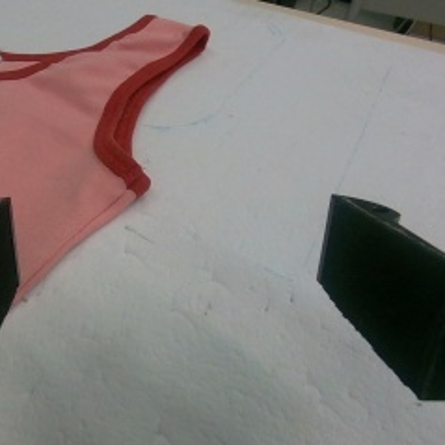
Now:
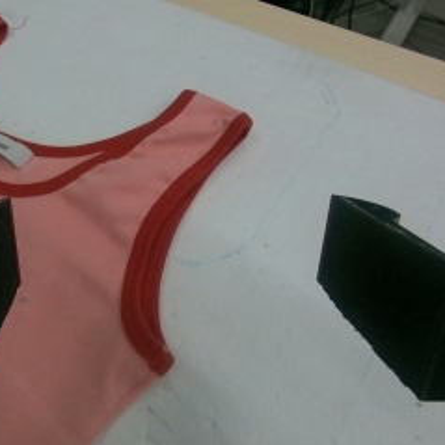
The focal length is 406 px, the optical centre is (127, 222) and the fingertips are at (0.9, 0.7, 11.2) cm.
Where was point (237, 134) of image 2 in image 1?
[196, 40]
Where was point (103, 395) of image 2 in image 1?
[78, 207]
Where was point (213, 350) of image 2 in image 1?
[188, 183]
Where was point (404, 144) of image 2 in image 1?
[343, 57]
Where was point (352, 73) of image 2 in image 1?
[292, 18]
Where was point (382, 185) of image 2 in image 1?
[328, 80]
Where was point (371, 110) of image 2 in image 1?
[311, 39]
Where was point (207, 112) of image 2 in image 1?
[168, 29]
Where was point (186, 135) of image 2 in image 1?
[150, 42]
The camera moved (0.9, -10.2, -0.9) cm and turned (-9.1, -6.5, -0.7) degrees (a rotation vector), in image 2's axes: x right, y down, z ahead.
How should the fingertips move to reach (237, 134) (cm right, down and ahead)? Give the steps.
Same point in image 1: (196, 40)
Lens distortion: small
Corrected for the turn = (196, 40) rotated by (9.1, 6.5, 0.7) degrees = (256, -50)
Disparity in y = -50 - 134 = -184 px
Pixels from centre = -50 - 222 = -272 px
Depth = (focal length · move down - pixels from centre · move ahead) / disparity = (406 · (-10.2) - (-272) · (-0.9)) / (-184) = (-4141.2 - 244.8) / (-184) = -4386 / (-184) = 23.8 cm
Right of the camera = (x - centre x) · depth / focal length = (237 - 127) · 23.8 / 406 = 6.4 cm
Down from the camera = (y - centre y) · depth / focal length = (134 - 222) · 23.8 / 406 = -5.2 cm
From the fingertips = (right, down, depth) - fingertips = (6.4, -5.2, 23.8) - (0.9, 0.7, 11.2) = (5.5, -5.9, 12.6) cm
Is that point where the fingertips would close? no
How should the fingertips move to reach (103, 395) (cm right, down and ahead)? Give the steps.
Same point in image 1: (78, 207)
Lens distortion: small
Corrected for the turn = (78, 207) rotated by (9.1, 6.5, 0.7) degrees = (124, 141)
Disparity in y = 141 - 395 = -254 px
Pixels from centre = 141 - 222 = -81 px
Depth = (focal length · move down - pixels from centre · move ahead) / disparity = (406 · (-10.2) - (-81) · (-0.9)) / (-254) = (-4141.2 - 72.9) / (-254) = -4214.1 / (-254) = 16.6 cm
Right of the camera = (x - centre x) · depth / focal length = (103 - 127) · 16.6 / 406 = -1.0 cm
Down from the camera = (y - centre y) · depth / focal length = (395 - 222) · 16.6 / 406 = 7.1 cm
From the fingertips = (right, down, depth) - fingertips = (-1.0, 7.1, 16.6) - (0.9, 0.7, 11.2) = (-1.9, 6.4, 5.4) cm
Is that point where the fingertips would close? no
